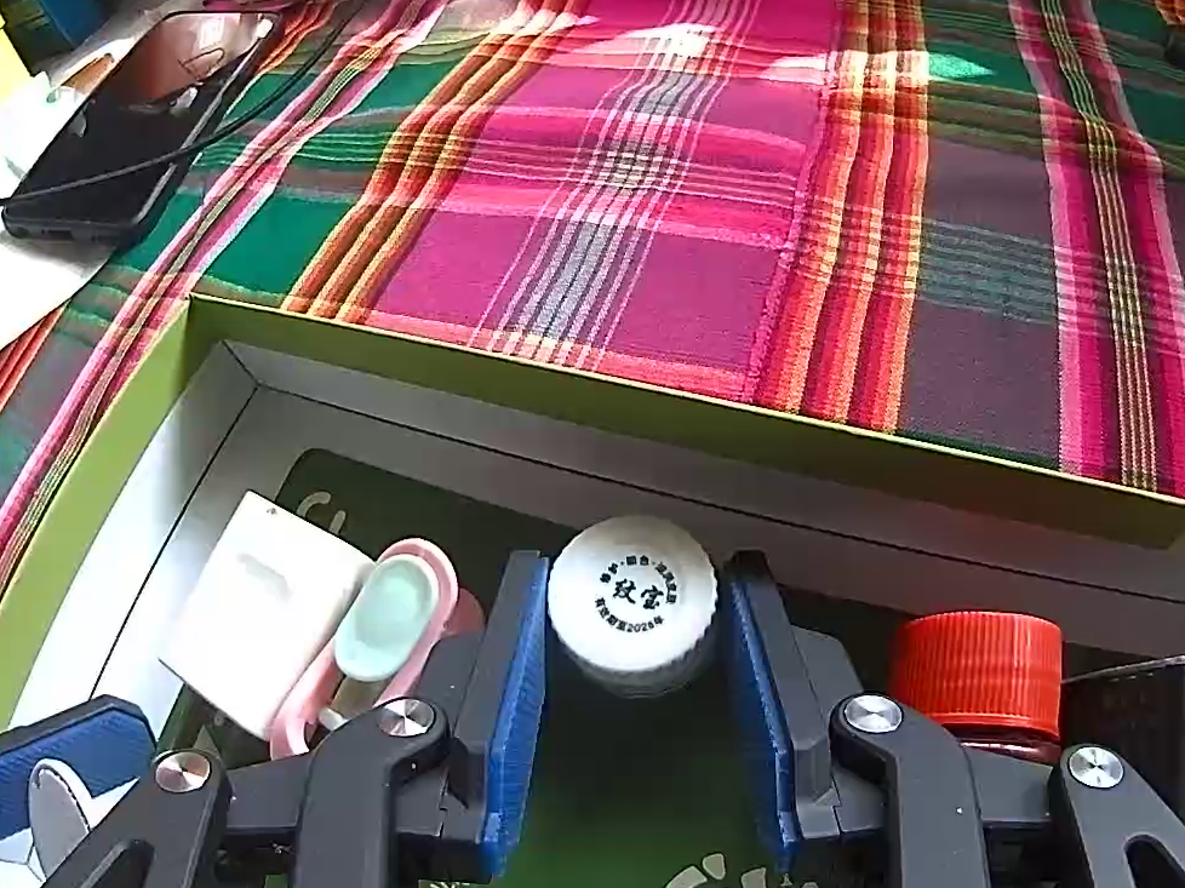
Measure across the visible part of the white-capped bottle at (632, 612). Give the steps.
Real size ≈ 2.9 cm
Opposite edges: (632, 516), (632, 694)
Apparent size = 694 - 516 = 178 px
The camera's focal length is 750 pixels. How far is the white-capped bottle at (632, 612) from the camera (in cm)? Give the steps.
Depth = focal length · real size / apparent size = 750 · 2.9 / 178 = 12.2 cm
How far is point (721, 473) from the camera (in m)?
0.124
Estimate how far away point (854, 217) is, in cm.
18.1
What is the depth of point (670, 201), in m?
0.191
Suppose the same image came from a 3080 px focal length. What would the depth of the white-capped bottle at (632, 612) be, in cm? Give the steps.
Depth = focal length · real size / apparent size = 3080 · 2.9 / 178 = 50.2 cm
